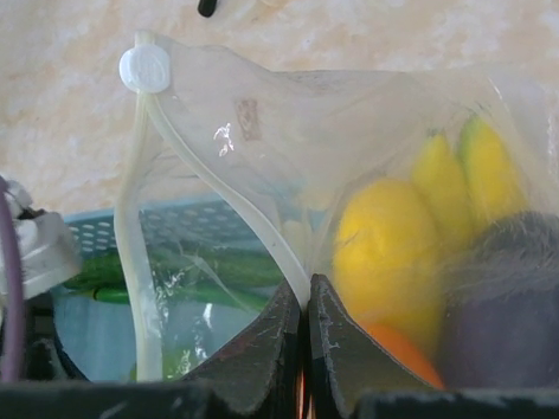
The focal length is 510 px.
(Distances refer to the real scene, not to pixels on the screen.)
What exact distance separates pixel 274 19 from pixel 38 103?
28.2cm

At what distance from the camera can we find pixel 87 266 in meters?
0.44

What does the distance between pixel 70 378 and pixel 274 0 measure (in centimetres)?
35.9

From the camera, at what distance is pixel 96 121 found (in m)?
0.53

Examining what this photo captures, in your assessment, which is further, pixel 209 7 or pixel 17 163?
pixel 17 163

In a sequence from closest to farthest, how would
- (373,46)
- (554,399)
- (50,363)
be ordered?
(554,399), (50,363), (373,46)

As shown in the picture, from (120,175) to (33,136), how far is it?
0.14 meters

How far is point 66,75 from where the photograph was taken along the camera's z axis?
1.870 feet

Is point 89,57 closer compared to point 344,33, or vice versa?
point 344,33

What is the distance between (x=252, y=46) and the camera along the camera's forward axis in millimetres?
474

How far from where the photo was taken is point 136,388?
0.03 metres

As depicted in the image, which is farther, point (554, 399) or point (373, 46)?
point (373, 46)

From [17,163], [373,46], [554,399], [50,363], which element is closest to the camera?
[554,399]

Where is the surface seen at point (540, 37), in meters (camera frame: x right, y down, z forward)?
(0.193, -0.127, 0.363)

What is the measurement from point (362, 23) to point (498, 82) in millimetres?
129

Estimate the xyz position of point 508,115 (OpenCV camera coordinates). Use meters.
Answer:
(0.163, -0.067, 0.352)

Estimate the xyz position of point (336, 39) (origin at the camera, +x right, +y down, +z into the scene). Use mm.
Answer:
(50, -146, 437)

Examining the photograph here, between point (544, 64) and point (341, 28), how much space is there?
0.553 feet

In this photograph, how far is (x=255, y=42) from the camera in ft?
1.55

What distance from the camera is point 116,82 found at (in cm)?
53.4

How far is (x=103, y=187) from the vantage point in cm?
49.8

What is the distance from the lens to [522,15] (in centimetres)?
37.3
